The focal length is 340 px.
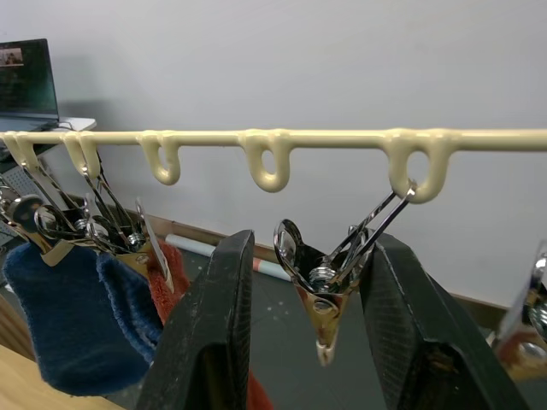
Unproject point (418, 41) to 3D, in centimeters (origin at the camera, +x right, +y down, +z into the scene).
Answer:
(28.7, -32.6, 66.1)

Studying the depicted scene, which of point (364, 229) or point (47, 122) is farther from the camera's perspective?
point (47, 122)

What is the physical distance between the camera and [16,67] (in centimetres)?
98.6

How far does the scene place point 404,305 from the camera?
6.6 cm

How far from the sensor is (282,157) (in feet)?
0.317

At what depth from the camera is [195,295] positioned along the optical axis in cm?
6.9

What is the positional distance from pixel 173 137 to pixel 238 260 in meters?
0.046

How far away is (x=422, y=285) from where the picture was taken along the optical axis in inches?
2.74

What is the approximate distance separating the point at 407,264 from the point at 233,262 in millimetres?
40

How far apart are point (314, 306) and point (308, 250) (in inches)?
0.60

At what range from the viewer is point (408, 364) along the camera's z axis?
63 millimetres

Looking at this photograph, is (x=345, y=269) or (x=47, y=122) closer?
(x=345, y=269)

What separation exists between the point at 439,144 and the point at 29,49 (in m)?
1.213

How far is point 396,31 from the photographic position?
668mm

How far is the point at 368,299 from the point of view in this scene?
82mm

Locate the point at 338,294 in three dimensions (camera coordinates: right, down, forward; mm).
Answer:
(17, 23, 87)

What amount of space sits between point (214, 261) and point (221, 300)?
0.015 m

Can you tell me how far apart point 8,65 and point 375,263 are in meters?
1.309

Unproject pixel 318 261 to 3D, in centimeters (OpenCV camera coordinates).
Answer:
(1.2, 1.6, 9.4)

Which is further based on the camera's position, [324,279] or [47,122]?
[47,122]

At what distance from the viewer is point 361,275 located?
0.087 meters
